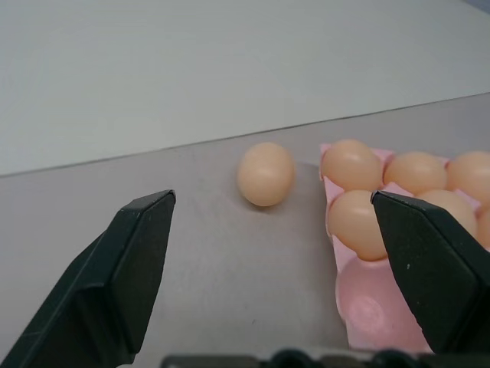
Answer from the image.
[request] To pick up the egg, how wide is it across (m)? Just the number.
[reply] 0.041
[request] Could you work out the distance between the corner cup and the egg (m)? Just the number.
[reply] 0.100
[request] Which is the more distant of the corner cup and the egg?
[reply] egg
